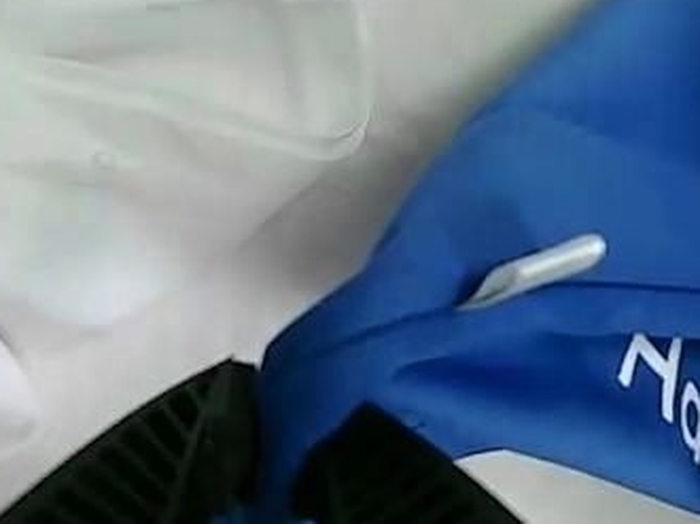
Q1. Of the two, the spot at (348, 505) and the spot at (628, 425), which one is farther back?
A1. The spot at (628, 425) is deeper.

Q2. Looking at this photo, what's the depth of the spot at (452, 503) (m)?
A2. Roughly 0.106 m.

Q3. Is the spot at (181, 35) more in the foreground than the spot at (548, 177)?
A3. no

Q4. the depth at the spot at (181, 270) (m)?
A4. It's about 0.236 m away.

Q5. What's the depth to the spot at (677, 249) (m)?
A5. The depth is 0.189 m.

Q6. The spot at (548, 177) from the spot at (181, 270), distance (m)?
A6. That's roughly 0.099 m.

